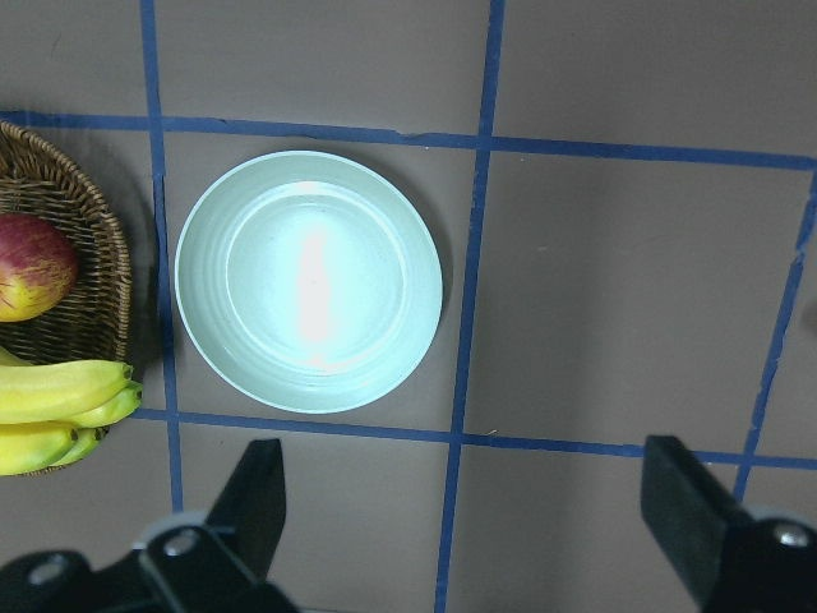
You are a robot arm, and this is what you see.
(1) Depth reading at the plate at pixel column 309, row 281? No need to be exact.
Solution: I'd say 45cm.
(2) What's the actual width across the plate at pixel column 309, row 281? No need to be exact.
Solution: About 20cm, judging by the image.
